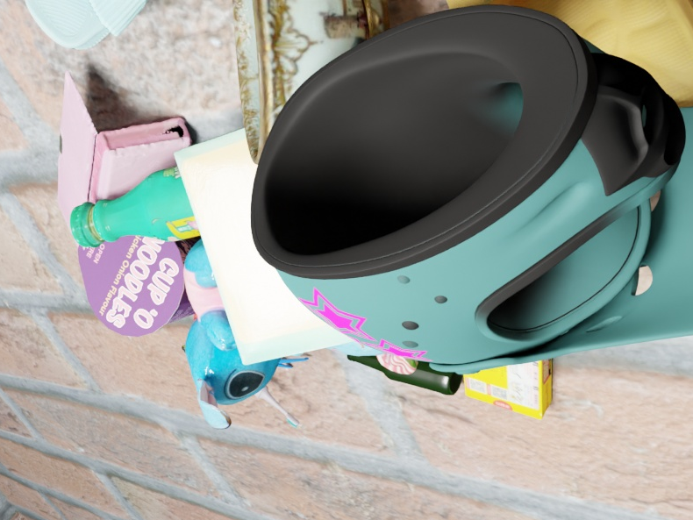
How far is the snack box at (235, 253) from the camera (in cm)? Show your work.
Opposite edges: (191, 145), (299, 354)
Physical size ~ 19.5 cm
Apparent size = sqrt((299 - 191)**2 + (354 - 145)**2) = 235 px
Focal length ~ 800 px
Depth = focal length * physical size / apparent size = 800 * 19.5 / 235 = 66.4 cm
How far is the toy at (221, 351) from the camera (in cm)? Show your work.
Opposite edges: (199, 240), (245, 399)
Physical size ~ 16.3 cm
Apparent size = sqrt((245 - 199)**2 + (399 - 240)**2) = 166 px
Depth = focal length * physical size / apparent size = 800 * 16.3 / 166 = 78.6 cm
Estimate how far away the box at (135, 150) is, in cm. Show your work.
Opposite edges: (76, 86), (76, 240)
Physical size ~ 16.6 cm
Apparent size = 240 - 86 = 154 px
Depth = focal length * physical size / apparent size = 800 * 16.6 / 154 = 86.2 cm
